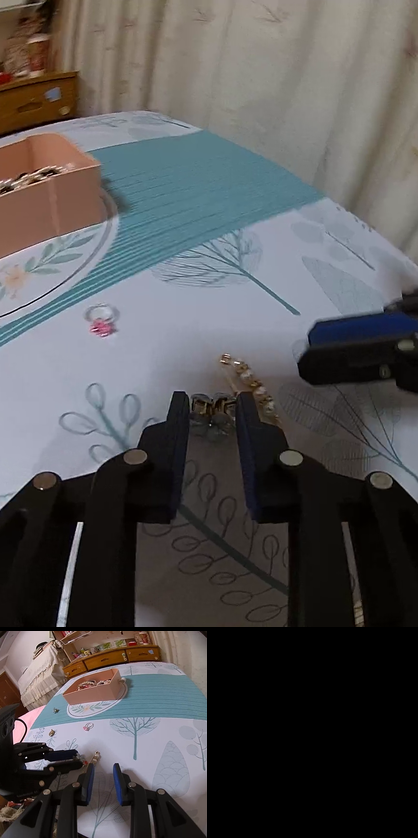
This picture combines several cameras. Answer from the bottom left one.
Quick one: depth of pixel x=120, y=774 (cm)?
9.3 cm
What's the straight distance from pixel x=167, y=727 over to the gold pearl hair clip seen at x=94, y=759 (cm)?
13.8 cm
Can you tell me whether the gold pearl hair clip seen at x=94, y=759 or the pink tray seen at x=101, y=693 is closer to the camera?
the gold pearl hair clip
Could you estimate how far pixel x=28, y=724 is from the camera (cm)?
77.5 cm
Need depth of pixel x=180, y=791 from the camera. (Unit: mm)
82 mm
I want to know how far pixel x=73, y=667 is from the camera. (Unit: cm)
98.1 cm
